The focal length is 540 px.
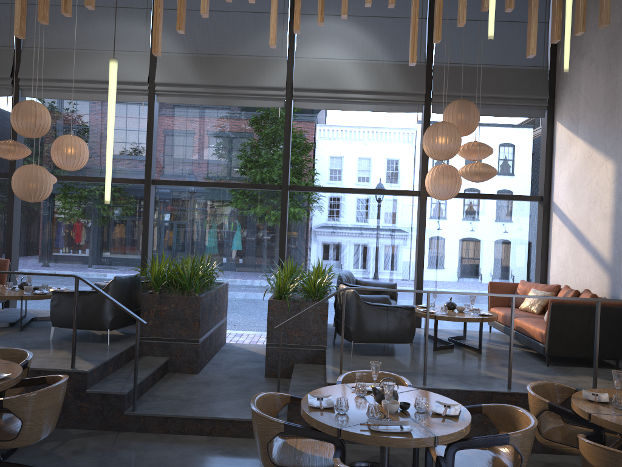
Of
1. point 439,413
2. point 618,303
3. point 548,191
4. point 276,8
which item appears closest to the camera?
point 439,413

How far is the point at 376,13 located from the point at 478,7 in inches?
60.1

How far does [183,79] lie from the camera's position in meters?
8.04

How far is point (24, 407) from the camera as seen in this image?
11.5 ft

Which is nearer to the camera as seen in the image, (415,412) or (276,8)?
(415,412)

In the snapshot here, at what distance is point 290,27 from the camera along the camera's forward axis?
805 centimetres

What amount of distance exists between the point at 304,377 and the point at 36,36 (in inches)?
258

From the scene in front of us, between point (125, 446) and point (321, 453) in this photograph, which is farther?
point (125, 446)

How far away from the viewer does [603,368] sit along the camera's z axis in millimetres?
5884

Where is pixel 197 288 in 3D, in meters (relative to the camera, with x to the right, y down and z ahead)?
(-1.34, 0.65, 6.32)

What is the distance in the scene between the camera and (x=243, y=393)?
559 cm

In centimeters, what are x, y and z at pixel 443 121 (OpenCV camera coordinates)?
(164, -138, 664)

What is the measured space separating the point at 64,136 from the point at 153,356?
3139mm

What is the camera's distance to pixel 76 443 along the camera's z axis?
456 cm

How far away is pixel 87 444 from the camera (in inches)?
180

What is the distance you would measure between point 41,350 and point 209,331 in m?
1.94

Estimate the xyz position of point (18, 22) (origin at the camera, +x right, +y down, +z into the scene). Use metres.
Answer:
(-2.89, -2.09, 5.33)

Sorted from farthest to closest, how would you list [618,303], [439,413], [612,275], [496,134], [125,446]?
1. [496,134]
2. [612,275]
3. [618,303]
4. [125,446]
5. [439,413]

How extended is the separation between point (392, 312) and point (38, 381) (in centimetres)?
349

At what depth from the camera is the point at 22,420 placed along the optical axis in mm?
3503

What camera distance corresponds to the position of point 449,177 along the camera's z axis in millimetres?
6891

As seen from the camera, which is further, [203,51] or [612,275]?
[203,51]

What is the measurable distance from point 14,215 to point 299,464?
675cm
